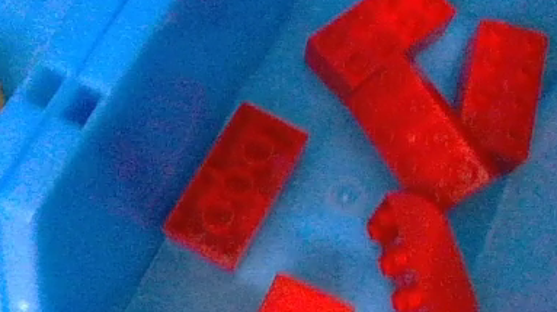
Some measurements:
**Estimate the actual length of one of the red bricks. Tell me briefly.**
Best guess, 64 mm.

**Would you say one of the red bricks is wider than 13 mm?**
yes

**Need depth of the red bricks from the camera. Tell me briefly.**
Maybe 229 mm.

